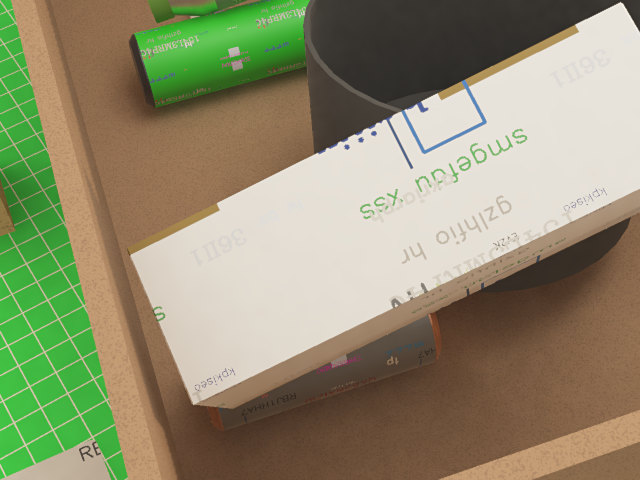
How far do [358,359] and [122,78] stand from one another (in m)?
0.318

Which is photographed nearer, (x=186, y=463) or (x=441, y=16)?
(x=186, y=463)

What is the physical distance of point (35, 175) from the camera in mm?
720

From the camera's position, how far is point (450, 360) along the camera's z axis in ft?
2.012

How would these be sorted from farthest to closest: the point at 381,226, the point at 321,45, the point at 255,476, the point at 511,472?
the point at 321,45, the point at 255,476, the point at 381,226, the point at 511,472

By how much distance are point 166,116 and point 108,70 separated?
6.8 cm

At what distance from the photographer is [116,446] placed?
23.38 inches

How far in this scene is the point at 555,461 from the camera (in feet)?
1.117

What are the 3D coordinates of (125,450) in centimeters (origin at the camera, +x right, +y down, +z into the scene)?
(-6.5, 7.0, 35.0)

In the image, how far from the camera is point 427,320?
1.884ft

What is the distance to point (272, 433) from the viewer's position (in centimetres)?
59.1

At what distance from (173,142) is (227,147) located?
0.127ft

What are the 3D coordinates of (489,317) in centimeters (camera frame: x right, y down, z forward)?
(10.2, 4.7, 63.0)

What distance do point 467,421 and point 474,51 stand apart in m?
0.252

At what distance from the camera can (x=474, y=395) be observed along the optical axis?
1.965 feet

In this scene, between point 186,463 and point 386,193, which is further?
point 186,463

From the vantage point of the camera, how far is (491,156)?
1.399ft

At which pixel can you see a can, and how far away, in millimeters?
[219,50], 717 millimeters
